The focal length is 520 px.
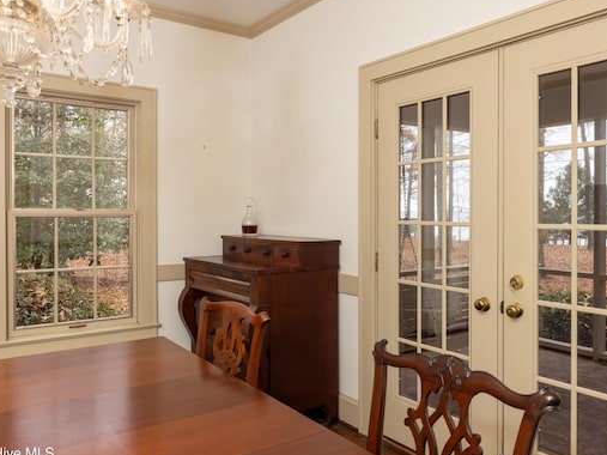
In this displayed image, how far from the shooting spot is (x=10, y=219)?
3.32m

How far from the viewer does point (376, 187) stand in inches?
117

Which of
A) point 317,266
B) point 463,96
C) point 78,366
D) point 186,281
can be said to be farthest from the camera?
point 186,281

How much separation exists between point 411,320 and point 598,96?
144cm

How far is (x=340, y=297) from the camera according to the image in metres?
3.24

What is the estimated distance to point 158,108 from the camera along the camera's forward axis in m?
3.74

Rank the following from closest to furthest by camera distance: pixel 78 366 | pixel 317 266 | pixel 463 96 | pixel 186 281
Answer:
1. pixel 78 366
2. pixel 463 96
3. pixel 317 266
4. pixel 186 281

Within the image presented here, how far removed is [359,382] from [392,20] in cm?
209

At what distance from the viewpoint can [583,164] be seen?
2.02 metres

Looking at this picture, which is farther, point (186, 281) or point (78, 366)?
point (186, 281)

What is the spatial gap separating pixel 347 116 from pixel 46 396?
7.33 ft

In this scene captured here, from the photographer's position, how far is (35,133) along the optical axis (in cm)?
342

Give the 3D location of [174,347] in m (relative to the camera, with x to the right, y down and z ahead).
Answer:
(-0.53, 0.49, 2.15)

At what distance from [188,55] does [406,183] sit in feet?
6.63

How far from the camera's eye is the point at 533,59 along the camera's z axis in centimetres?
216

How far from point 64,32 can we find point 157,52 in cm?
221

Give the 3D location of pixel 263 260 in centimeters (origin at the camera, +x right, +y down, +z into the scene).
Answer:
(-25, 21, 331)

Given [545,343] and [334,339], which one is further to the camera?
[334,339]

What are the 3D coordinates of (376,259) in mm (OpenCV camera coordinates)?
(426, 184, 2997)

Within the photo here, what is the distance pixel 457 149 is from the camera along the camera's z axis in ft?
8.32

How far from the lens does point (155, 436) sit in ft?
4.31

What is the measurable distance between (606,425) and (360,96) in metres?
2.06

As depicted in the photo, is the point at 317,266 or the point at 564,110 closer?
the point at 564,110
